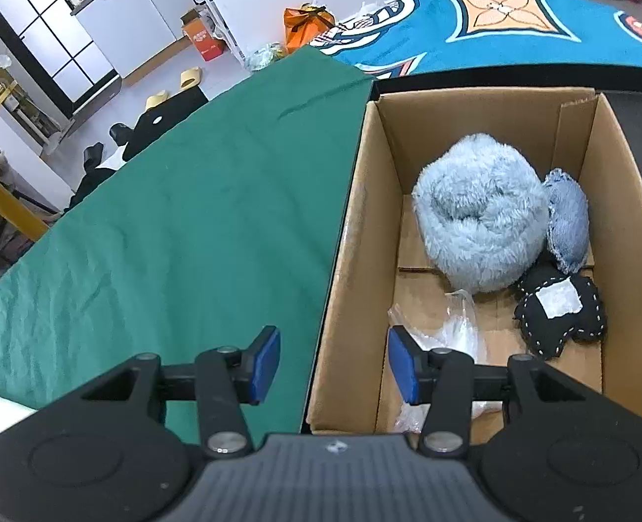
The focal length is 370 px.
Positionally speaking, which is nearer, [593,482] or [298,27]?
[593,482]

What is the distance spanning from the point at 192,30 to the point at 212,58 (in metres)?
0.205

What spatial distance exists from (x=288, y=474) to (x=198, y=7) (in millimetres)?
2069

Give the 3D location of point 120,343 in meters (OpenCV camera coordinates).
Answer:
(-0.213, 0.089, 0.344)

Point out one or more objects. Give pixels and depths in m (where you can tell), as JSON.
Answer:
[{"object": "fluffy blue ball", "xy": [480, 212], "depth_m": 0.180}, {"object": "cardboard box", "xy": [488, 94], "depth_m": 0.187}, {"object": "clear plastic bag", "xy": [444, 332]}, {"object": "green cloth", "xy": [190, 238], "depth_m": 0.378}, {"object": "denim pouch", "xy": [568, 223], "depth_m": 0.180}, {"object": "black stitched cushion", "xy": [560, 312], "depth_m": 0.171}]

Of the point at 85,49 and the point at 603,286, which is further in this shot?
the point at 85,49

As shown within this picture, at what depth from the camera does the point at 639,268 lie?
0.409ft

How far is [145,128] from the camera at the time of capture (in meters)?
1.075

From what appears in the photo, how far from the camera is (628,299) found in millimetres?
136

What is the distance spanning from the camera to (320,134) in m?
0.382

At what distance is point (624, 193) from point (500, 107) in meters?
0.091

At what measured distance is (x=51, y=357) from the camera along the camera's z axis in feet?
1.252

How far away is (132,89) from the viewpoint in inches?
82.52

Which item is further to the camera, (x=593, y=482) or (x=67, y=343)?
(x=67, y=343)

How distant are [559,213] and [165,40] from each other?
2635 mm

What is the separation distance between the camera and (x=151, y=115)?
1.121 metres

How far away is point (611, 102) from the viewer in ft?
0.816

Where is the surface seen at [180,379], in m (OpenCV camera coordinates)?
(-0.038, 0.032, 0.090)
